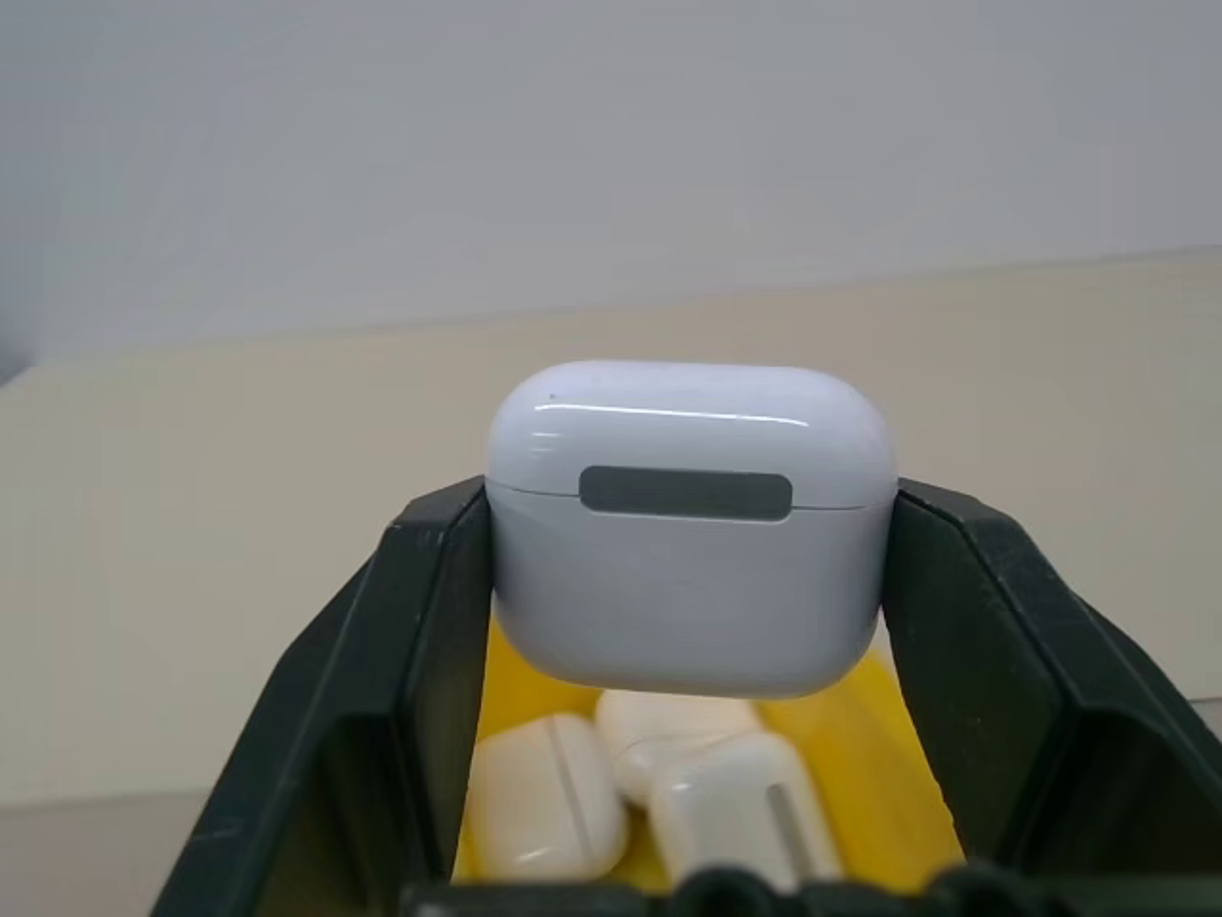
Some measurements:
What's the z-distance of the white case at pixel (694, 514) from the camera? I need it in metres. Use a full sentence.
The z-distance from the camera to the white case at pixel (694, 514) is 0.087 metres.
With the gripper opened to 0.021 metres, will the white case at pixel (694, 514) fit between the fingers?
nope
